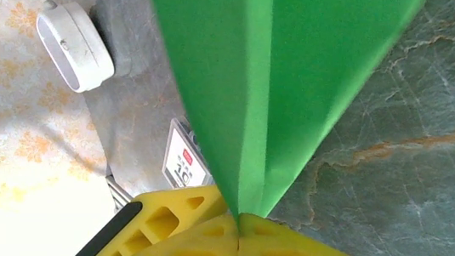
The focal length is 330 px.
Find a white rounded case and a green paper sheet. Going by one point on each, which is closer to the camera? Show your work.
White rounded case: pixel (71, 44), depth ~ 32.5 cm
Green paper sheet: pixel (322, 31), depth ~ 12.0 cm
Comparison: 12.0 < 32.5
Closer to the camera: green paper sheet
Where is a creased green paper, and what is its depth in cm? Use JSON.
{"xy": [288, 31], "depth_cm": 12.5}
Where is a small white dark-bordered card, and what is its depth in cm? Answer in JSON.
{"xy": [182, 160], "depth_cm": 26.8}
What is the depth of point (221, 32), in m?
0.12
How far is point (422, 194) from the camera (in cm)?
12.2
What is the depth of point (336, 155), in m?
0.15
